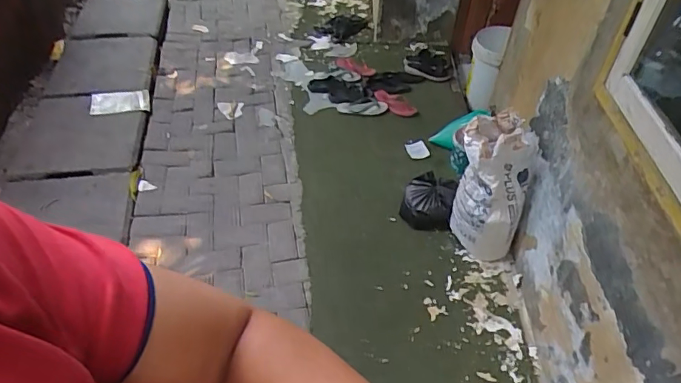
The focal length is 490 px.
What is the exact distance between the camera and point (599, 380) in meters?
1.210

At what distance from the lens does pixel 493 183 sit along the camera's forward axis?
5.311 ft

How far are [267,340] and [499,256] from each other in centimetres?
161.9

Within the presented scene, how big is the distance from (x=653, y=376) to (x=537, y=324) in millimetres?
552

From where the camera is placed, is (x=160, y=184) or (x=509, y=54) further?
(x=160, y=184)

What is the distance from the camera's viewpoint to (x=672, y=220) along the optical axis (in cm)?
94.9

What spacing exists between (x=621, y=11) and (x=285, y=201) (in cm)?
154.1

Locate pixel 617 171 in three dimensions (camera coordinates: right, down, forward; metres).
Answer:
(0.652, -0.046, 1.142)

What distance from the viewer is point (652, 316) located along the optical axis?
1012mm

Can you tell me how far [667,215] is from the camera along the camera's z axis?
3.153 ft

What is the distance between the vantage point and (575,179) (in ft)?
4.526

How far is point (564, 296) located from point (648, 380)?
417mm

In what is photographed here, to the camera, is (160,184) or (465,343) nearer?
(465,343)

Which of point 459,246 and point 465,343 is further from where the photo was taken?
point 459,246

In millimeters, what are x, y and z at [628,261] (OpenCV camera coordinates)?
(657, 160, 1108)

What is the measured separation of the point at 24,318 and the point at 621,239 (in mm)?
1224

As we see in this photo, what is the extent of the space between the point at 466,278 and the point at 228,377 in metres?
1.547

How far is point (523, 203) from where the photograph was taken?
5.676 ft

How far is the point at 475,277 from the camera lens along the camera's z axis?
1795 millimetres

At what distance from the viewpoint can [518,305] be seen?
65.51 inches

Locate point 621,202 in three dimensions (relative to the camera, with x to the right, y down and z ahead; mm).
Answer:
(661, 26, 1141)

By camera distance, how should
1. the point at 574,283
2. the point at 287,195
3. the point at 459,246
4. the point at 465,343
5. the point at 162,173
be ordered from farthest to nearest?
the point at 162,173
the point at 287,195
the point at 459,246
the point at 465,343
the point at 574,283

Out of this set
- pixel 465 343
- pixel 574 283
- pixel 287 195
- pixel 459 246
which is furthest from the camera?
pixel 287 195
